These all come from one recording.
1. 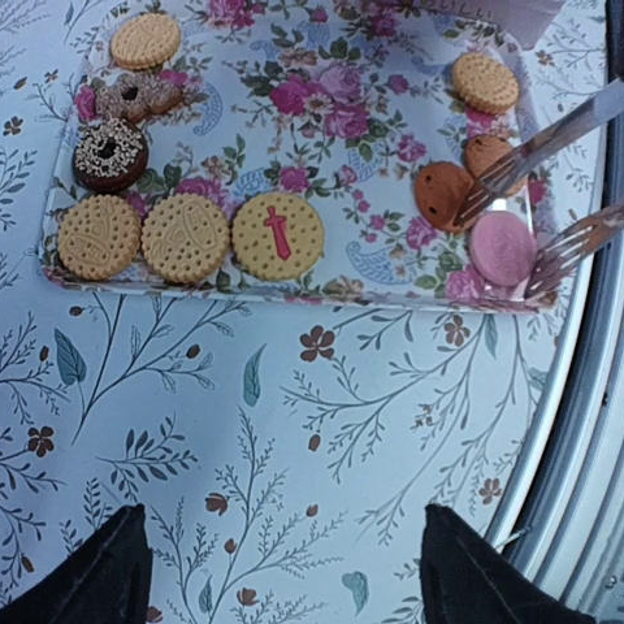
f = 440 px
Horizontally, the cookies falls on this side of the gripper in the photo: left
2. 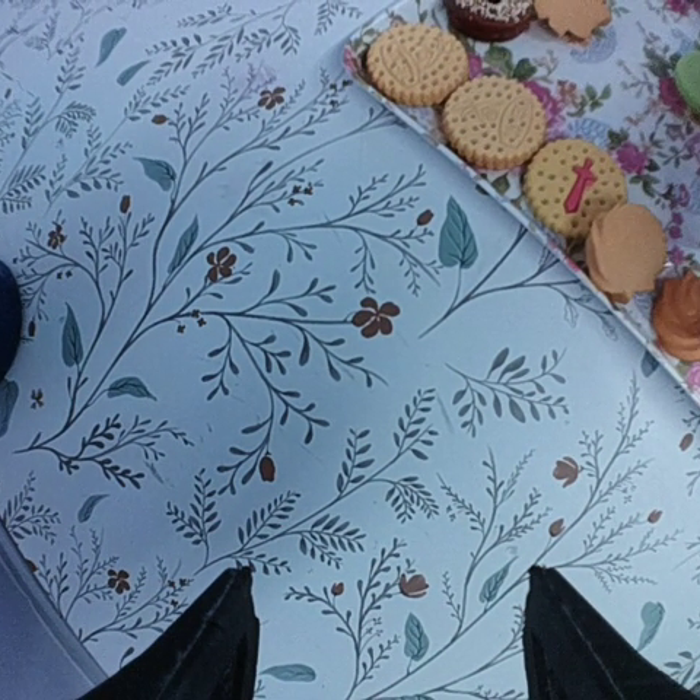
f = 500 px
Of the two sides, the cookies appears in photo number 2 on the right.
